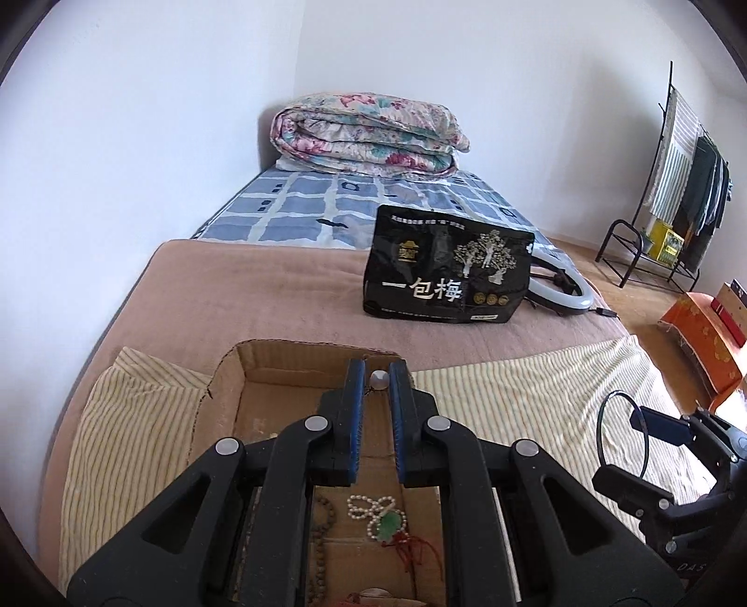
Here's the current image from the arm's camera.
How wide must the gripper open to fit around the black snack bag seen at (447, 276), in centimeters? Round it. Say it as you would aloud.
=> fifteen centimetres
